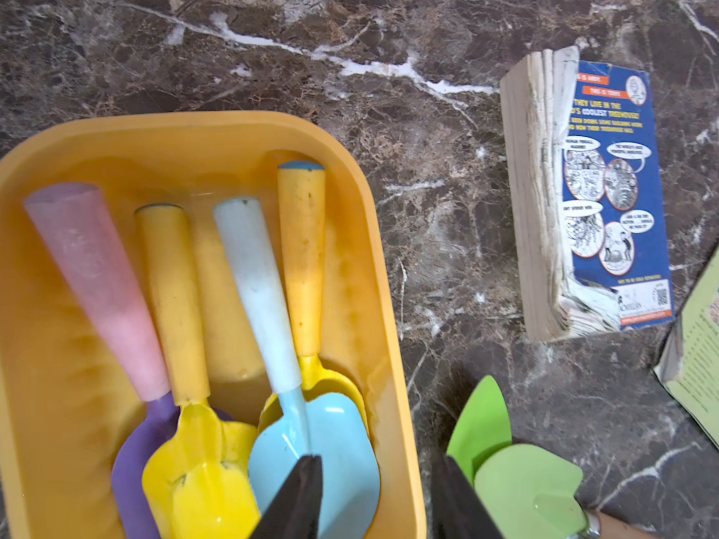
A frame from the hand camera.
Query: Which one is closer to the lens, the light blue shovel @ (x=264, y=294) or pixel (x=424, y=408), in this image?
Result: The light blue shovel @ (x=264, y=294).
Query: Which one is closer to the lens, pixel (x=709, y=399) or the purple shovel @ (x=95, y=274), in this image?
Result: The purple shovel @ (x=95, y=274).
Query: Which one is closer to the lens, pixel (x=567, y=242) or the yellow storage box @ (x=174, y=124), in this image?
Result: The yellow storage box @ (x=174, y=124).
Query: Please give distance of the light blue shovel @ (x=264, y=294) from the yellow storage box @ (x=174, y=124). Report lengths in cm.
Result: Around 8.3 centimetres.
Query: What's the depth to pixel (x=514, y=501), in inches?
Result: Around 9.5 inches.
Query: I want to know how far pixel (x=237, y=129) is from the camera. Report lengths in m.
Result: Around 0.164 metres.
